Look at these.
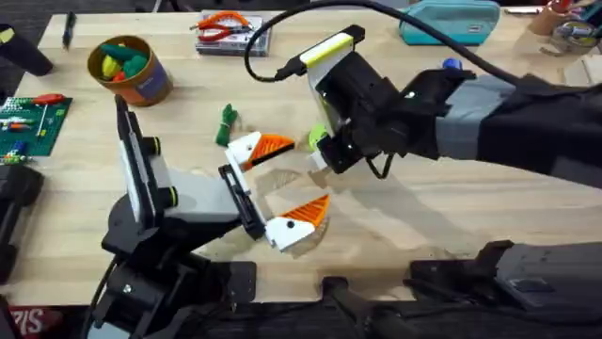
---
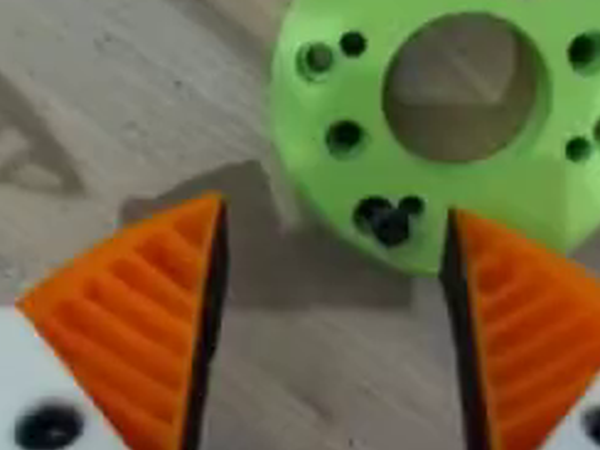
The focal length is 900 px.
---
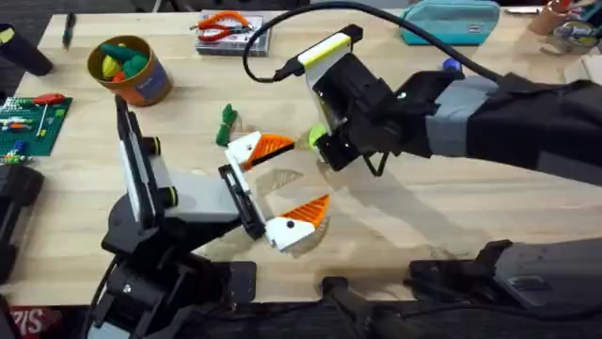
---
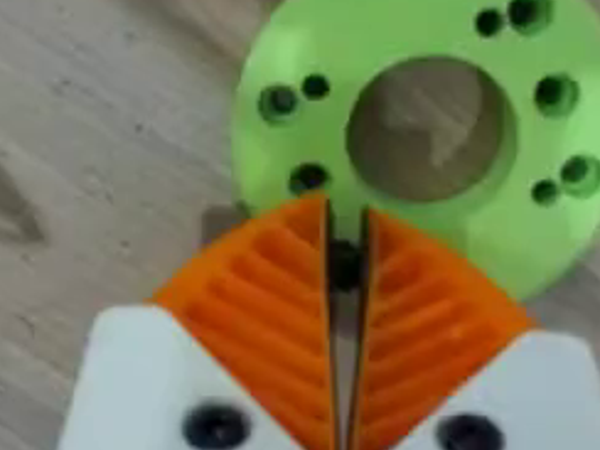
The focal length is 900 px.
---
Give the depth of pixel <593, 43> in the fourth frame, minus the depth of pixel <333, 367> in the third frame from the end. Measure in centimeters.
-5.0 cm.

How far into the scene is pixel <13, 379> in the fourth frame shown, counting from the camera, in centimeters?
24.1 cm.

